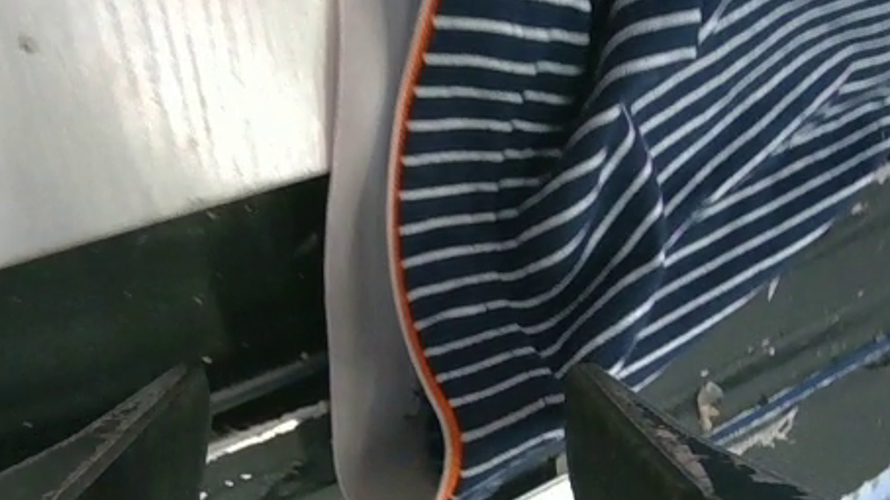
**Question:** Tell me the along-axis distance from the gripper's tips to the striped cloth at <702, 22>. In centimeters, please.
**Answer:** 6.1

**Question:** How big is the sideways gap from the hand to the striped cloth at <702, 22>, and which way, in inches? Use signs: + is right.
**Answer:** +2.4

